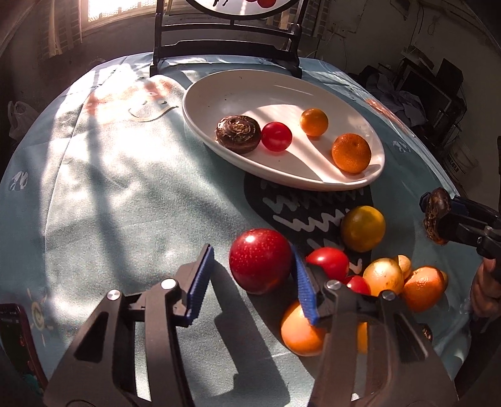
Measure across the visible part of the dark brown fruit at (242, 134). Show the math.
Real size ≈ 4.3 cm
Endpoints: (218, 122), (259, 143)
Apparent size = √((259 − 218)² + (143 − 122)²) = 46 px
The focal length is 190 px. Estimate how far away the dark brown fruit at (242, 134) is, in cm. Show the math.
Distance = focal length × real size / apparent size = 190 × 4.3 / 46 = 17.8 cm
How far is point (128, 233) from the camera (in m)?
0.121
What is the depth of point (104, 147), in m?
0.161
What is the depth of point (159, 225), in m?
0.131
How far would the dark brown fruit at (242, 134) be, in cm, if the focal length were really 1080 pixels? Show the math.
Distance = focal length × real size / apparent size = 1080 × 4.3 / 46 = 101.0 cm
